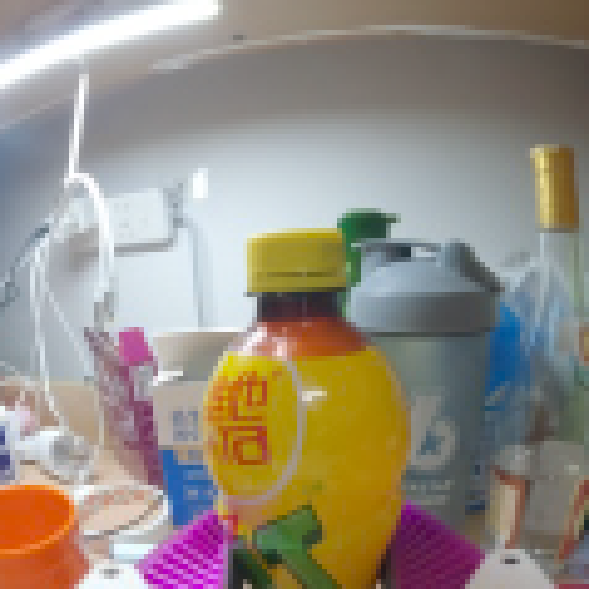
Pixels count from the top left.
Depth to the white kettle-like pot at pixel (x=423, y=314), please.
around 212 mm
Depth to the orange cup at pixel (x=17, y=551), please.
around 140 mm
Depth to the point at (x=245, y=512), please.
around 91 mm
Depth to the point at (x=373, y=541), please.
around 93 mm
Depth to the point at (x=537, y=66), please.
around 475 mm
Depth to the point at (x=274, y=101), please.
around 561 mm
